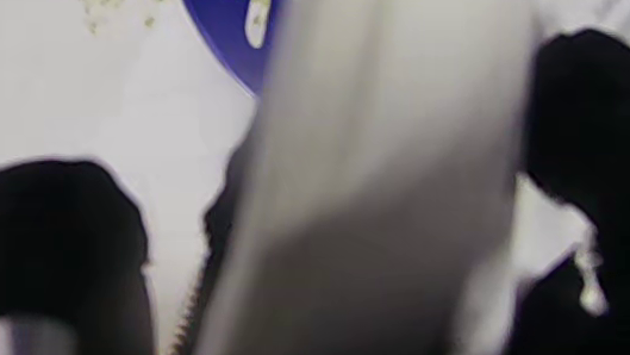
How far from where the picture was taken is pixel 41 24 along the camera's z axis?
1.341 ft

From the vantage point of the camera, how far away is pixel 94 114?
0.438 m

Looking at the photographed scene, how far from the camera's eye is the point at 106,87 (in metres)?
0.429

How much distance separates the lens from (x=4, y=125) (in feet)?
1.444

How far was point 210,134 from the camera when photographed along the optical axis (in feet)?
1.457

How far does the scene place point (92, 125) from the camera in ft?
1.446

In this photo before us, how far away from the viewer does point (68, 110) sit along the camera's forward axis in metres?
0.436
